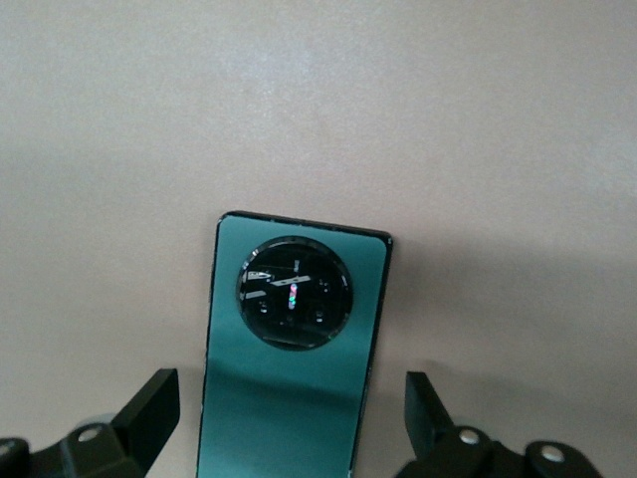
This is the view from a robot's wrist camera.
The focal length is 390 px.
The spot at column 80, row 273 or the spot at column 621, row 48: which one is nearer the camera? It's the spot at column 621, row 48.
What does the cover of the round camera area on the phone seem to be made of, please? It looks like glass.
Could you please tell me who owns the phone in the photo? Sorry, the photo can't tell.
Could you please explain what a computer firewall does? A firewall monitors network traffic and blocks connections that its rules don't allow.
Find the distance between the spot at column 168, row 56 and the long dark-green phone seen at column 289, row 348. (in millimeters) approx 132 mm
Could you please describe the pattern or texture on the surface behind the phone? It looks mostly plain, with a fine, faintly speckled texture.
